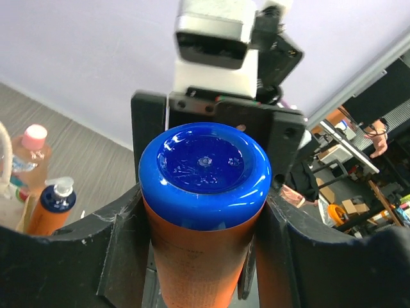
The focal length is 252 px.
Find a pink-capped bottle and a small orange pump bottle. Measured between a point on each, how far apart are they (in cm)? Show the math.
Pink-capped bottle: at (34, 150), depth ≈ 41.8 cm
Small orange pump bottle: at (54, 205), depth ≈ 41.6 cm
Difference across the image ≈ 9.8 cm
Depth difference = 41.8 - 41.6 = 0.2 cm
Straight-line distance = sqrt(difference across the image^2 + depth difference^2) = sqrt(9.8^2 + 0.2^2) = 9.8 cm
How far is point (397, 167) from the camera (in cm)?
383.6
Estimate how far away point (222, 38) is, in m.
0.136
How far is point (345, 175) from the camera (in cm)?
214.7
